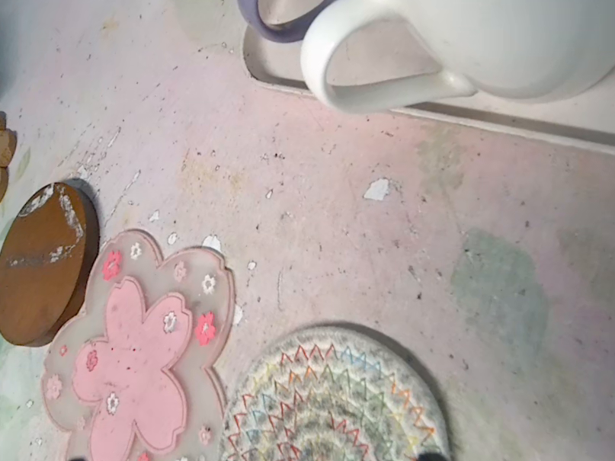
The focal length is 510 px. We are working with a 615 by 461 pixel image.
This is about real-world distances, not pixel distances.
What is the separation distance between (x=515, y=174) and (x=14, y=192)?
385 millimetres

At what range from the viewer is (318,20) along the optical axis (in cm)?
15.5

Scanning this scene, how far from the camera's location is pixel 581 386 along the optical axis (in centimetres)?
18.6

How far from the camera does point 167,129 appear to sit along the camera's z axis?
0.33m

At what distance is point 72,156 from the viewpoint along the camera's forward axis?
0.38m

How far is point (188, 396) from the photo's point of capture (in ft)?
0.86

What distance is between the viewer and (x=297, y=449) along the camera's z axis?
224 mm

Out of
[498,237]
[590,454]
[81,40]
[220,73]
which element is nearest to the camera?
[590,454]

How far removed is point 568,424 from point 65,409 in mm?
266

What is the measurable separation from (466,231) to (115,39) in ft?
1.02

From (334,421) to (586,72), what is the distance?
15.2 centimetres

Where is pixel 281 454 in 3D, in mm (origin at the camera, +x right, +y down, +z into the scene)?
(-13, 88, 227)

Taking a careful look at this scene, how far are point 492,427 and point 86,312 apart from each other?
240 mm

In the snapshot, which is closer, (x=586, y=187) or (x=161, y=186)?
(x=586, y=187)

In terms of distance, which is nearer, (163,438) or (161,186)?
(163,438)

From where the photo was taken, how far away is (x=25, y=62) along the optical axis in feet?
1.52

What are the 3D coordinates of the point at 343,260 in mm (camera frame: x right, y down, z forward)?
(14, 12, 240)

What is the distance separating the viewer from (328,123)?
0.26 m

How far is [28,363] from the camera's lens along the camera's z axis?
34.3 centimetres

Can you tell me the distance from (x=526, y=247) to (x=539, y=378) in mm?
43

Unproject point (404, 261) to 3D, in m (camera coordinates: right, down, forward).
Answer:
(0.039, 0.011, 0.225)

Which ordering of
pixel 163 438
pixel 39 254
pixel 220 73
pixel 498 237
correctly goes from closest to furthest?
pixel 498 237 < pixel 163 438 < pixel 220 73 < pixel 39 254

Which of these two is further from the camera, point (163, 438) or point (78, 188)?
point (78, 188)
